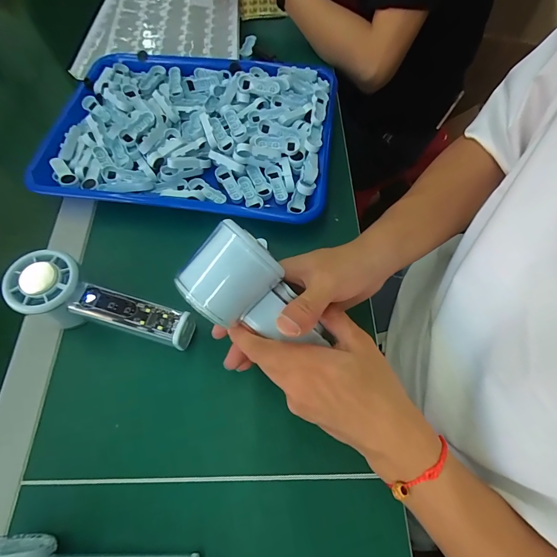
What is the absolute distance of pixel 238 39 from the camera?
0.51 metres

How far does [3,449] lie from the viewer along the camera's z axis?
399 millimetres

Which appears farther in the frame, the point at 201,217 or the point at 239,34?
the point at 239,34

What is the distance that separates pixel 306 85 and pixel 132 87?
22.0cm

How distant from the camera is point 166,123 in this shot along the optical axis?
0.41 meters

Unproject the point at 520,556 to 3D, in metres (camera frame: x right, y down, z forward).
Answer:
(0.139, 0.160, 0.191)

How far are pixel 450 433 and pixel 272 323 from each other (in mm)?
164

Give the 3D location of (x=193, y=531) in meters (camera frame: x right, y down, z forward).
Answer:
(-0.063, 0.187, 0.245)

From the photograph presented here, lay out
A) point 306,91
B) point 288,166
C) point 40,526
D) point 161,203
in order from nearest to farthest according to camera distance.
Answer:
point 40,526 → point 161,203 → point 288,166 → point 306,91

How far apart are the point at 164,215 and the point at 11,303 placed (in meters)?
0.15

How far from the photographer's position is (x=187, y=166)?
1.239ft

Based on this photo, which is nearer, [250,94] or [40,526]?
[40,526]

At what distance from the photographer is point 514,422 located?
0.21 meters

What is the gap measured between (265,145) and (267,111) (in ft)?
0.18

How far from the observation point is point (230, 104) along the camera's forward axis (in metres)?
0.41

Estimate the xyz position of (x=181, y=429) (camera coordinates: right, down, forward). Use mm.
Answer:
(-82, 128, 281)

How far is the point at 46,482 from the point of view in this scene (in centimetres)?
26.0

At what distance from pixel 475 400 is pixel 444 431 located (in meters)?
0.04

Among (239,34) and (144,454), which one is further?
(239,34)

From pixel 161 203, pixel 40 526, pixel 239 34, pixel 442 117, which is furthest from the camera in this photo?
pixel 442 117

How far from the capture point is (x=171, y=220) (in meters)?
0.35

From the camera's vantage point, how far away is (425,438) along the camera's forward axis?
0.21 meters

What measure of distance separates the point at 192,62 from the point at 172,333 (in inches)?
14.87
